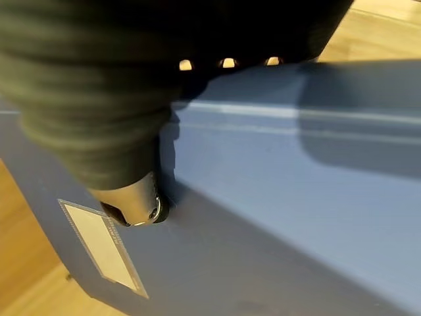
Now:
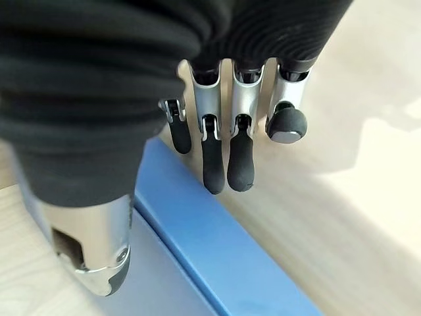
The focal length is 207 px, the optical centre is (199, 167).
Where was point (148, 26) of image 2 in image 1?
on the gripper
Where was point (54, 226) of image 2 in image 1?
on the gripper
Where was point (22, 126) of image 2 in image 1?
on the gripper
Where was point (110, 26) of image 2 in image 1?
on the gripper
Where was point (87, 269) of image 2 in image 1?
on the gripper
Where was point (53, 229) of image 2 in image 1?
on the gripper
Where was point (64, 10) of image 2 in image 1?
on the gripper
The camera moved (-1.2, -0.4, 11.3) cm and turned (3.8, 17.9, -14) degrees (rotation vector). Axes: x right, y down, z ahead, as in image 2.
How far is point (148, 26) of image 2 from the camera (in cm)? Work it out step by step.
In image 1: it moves with the camera, so can't triangulate
Depth by eye ≈ 4.3 cm
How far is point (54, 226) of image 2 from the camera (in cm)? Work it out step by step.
In image 1: it moves with the camera, so can't triangulate
Depth by eye ≈ 6.0 cm
